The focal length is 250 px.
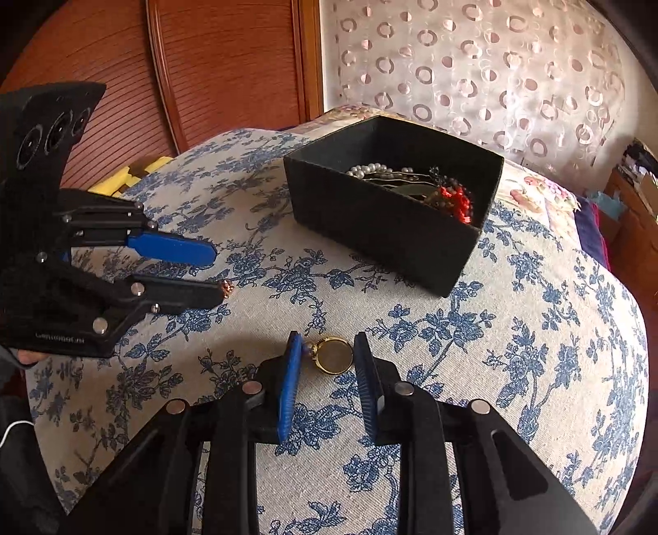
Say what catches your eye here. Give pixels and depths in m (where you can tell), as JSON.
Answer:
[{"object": "black box", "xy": [391, 222], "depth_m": 0.132}, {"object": "smooth gold ring", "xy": [332, 355]}]

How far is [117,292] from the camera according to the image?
0.082 m

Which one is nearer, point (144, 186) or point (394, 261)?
point (394, 261)

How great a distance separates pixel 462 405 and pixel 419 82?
2.085 metres

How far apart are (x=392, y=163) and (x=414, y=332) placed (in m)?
0.171

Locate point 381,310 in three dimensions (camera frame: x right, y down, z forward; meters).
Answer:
(0.031, 0.019, 0.143)

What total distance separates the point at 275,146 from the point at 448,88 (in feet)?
5.975

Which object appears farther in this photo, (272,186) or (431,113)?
(431,113)

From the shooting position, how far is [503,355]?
118 millimetres

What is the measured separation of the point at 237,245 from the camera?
0.603 ft

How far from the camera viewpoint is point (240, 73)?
731 mm

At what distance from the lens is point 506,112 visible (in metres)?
1.159

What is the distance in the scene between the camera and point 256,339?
5.33 inches

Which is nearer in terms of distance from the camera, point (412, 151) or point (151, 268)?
point (151, 268)

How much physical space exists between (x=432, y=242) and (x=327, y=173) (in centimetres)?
7.0

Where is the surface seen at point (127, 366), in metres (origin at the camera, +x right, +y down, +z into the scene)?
(-0.134, 0.060, 0.122)

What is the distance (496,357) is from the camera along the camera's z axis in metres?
0.118

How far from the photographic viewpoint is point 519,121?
1139 mm
